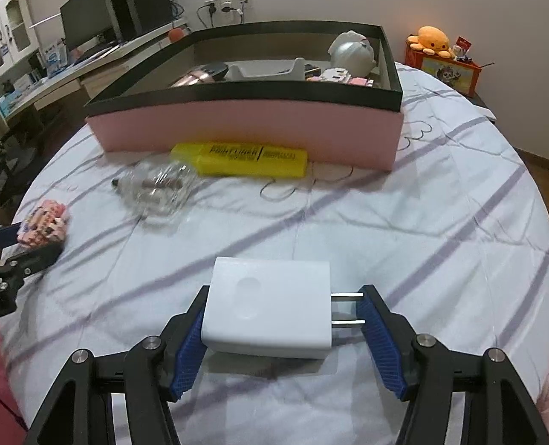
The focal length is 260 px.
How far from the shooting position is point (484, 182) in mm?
141

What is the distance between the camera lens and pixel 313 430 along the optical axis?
0.077m

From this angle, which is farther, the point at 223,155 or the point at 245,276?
the point at 223,155

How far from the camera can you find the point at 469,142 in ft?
0.556

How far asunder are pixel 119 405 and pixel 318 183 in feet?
0.538

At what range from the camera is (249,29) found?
0.957 feet

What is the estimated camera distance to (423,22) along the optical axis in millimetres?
779

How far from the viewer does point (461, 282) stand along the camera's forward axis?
0.104m

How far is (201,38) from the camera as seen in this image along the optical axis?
31.3 cm

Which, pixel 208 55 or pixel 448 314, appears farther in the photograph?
pixel 208 55

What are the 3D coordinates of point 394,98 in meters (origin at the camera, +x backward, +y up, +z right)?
(-0.122, 0.069, 0.065)

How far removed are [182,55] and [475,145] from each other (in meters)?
0.374

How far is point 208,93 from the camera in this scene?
15.2 centimetres

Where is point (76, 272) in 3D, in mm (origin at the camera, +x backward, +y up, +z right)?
(-136, -33, -132)

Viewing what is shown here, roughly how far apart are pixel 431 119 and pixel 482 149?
5.5 centimetres

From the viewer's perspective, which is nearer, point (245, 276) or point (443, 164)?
point (245, 276)

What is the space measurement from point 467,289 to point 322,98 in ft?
0.423
